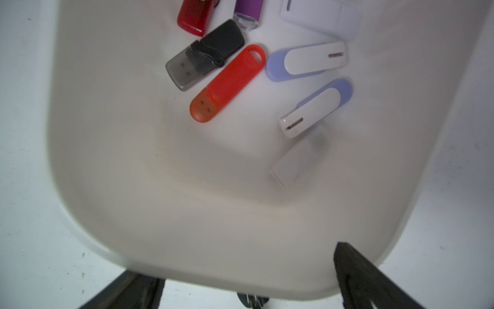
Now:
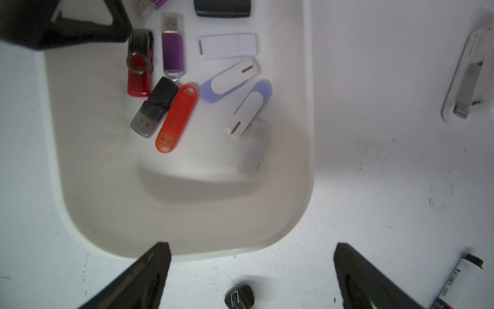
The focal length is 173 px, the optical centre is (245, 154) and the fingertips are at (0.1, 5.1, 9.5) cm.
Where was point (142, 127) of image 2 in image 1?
[180, 75]
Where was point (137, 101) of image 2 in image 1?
[186, 36]
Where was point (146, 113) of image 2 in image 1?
[192, 57]
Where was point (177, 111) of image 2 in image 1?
[233, 75]
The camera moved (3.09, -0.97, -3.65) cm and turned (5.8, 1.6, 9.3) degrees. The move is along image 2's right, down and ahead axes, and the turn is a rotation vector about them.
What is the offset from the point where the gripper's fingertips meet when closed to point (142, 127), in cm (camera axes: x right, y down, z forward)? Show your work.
Same point in image 1: (180, 75)
Lens distortion: small, but non-square pixels can throw off triangulation
Depth ≈ 16.3 cm
Right of the camera ≈ -9.7 cm
Down from the camera ≈ -2.3 cm
From the fingertips = (right, down, depth) − fingertips = (-9.7, -2.3, 16.3) − (0.1, 5.1, 9.5) = (-9.8, -7.4, 6.8) cm
Between the fingers? no
